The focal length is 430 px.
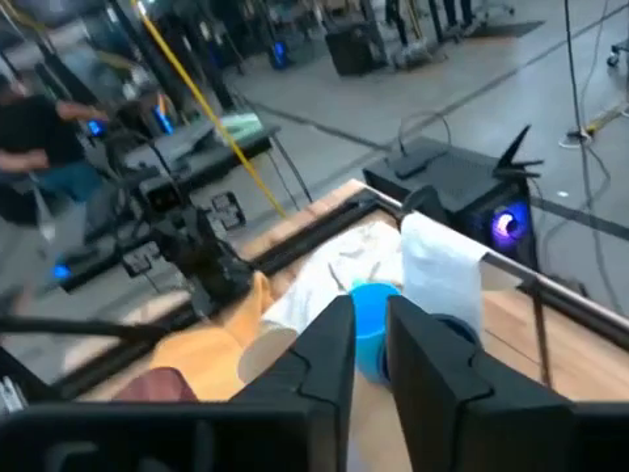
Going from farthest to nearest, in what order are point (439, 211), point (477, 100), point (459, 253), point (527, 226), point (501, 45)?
point (501, 45)
point (477, 100)
point (527, 226)
point (439, 211)
point (459, 253)

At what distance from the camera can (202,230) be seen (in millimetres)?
616

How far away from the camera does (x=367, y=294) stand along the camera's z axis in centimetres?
51.5

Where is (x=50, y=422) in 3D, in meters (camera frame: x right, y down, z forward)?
(-0.022, 0.016, 0.037)

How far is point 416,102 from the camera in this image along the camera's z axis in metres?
4.019

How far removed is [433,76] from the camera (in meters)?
4.440

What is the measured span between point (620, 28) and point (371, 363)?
445.5 centimetres

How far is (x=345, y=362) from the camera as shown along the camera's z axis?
0.239 feet

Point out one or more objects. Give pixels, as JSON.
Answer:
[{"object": "person", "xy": [17, 125]}]

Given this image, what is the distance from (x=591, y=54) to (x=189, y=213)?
12.886ft

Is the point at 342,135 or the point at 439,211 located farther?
the point at 342,135

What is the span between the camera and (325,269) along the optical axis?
0.734m

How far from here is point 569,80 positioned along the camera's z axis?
3.137 m

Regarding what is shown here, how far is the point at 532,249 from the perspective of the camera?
129.6 centimetres

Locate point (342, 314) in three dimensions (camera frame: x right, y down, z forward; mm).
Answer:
(6, 17, 94)

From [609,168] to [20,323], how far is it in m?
2.466

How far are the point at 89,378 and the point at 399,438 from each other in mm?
633

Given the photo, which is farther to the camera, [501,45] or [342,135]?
[501,45]
